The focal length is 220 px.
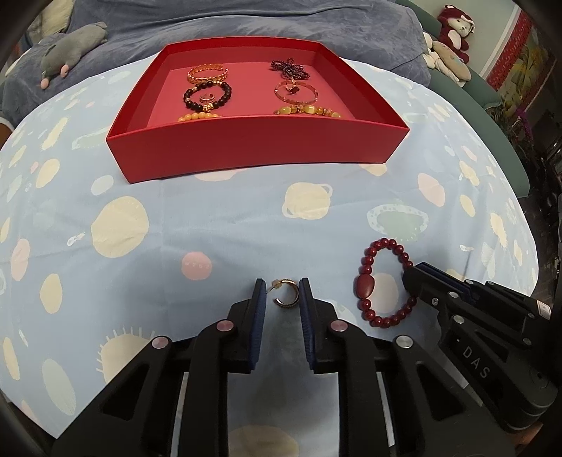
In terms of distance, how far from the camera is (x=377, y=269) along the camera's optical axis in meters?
0.145

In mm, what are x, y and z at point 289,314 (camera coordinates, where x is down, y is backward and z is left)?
(52, -123, -5)

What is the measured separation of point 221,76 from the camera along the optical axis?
0.221m

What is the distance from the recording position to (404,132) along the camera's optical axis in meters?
0.156

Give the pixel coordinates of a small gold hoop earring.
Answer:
(286, 297)

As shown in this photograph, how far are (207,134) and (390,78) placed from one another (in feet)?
1.536

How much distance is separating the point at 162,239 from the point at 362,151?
17.4 centimetres

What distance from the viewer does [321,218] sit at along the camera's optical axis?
0.155 metres

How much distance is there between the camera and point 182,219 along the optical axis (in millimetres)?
138

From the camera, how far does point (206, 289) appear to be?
0.121m

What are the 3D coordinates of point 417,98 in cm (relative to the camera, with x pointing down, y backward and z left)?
(-27.6, -33.3, -29.0)

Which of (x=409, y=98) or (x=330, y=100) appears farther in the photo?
(x=409, y=98)

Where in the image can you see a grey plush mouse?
[70,46]

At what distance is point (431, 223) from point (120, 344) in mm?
271

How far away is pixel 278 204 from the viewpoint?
0.508 ft

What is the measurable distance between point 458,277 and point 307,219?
0.528 feet

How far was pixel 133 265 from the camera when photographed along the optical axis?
0.384ft

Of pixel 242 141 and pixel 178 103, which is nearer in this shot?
pixel 242 141

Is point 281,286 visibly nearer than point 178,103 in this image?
Yes

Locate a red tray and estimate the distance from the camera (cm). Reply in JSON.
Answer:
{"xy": [253, 141], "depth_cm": 14.0}
